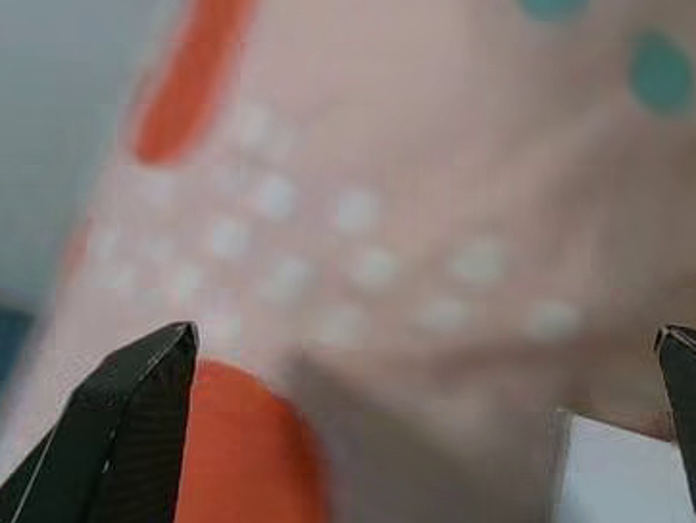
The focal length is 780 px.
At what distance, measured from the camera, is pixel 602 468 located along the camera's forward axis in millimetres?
124

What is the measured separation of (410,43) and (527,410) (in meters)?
0.063

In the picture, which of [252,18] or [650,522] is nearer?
[650,522]

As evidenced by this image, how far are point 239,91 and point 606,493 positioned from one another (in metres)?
0.100

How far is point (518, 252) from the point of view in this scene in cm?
12.2

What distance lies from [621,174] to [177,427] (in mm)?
80

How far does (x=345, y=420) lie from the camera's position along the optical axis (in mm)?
128

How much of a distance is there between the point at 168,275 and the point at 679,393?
0.329 ft

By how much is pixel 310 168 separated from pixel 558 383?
0.182ft

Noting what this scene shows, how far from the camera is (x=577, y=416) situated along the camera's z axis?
12.7 centimetres

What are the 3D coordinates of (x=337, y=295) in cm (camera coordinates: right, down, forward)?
(-0.2, 0.6, 13.2)

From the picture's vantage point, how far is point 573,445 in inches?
5.01

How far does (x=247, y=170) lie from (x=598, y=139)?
0.212ft

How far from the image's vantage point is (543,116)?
12.4 centimetres

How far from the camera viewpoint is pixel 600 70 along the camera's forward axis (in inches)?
4.96

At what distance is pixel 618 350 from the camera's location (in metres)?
0.128

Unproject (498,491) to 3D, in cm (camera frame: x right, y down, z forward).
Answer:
(2.5, 3.7, 12.6)

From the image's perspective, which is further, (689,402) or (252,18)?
(252,18)

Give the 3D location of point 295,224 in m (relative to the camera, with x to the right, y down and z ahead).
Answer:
(-0.009, -0.007, 0.139)

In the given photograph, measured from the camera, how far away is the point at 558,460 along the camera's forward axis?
12.7 centimetres
